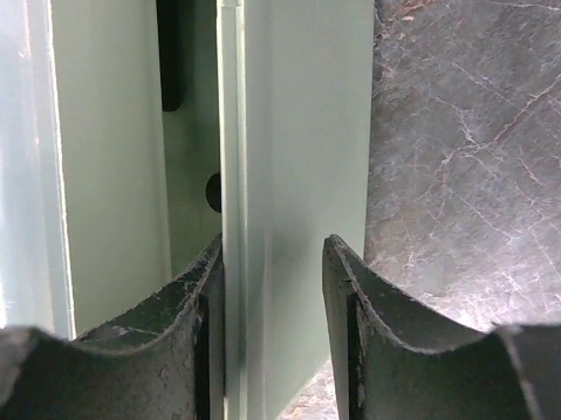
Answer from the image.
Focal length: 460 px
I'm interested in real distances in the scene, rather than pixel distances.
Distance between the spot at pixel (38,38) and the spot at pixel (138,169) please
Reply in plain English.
The distance separating the spot at pixel (38,38) and the spot at pixel (138,169) is roughly 4.4 centimeters.
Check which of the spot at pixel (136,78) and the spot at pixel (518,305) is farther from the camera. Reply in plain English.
Measured from the camera, the farther of the spot at pixel (136,78) and the spot at pixel (518,305) is the spot at pixel (518,305).
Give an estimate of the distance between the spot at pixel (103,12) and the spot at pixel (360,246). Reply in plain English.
From the spot at pixel (103,12) to the spot at pixel (360,246) it is 14.2 centimeters.
